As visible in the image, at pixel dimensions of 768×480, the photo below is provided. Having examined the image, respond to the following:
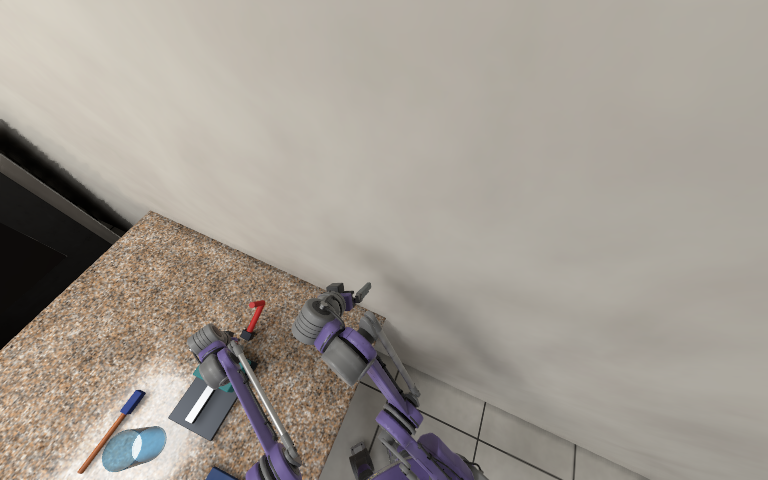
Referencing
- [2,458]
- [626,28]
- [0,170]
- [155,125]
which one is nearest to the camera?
[626,28]

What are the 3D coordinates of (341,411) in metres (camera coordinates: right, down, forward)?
(-0.154, 0.621, 1.030)

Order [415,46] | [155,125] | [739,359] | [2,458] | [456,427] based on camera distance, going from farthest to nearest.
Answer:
[456,427] > [2,458] > [155,125] > [739,359] > [415,46]

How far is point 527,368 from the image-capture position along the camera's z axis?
1.011 m

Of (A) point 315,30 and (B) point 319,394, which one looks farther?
(B) point 319,394

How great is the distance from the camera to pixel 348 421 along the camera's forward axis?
68.50 inches

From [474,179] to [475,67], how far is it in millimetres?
158

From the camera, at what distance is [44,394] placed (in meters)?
0.963

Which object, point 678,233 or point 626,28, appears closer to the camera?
point 626,28

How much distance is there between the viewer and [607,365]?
0.742m

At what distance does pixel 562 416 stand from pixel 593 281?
1260 mm

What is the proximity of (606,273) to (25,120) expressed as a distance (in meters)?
1.810

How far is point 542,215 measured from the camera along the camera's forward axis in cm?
42.8

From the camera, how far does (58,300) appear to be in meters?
1.108

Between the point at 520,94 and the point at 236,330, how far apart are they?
1.211m

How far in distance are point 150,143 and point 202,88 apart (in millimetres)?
403

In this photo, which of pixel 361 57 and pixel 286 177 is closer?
pixel 361 57

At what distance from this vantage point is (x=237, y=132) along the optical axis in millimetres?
567

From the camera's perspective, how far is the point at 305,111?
45.0 centimetres

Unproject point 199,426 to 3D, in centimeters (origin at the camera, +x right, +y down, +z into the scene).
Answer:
(-61.8, 62.5, 95.3)

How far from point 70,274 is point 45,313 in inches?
25.10

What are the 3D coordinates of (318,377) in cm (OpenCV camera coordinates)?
(-24.8, 52.0, 107.5)

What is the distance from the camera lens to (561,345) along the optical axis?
75.6 cm
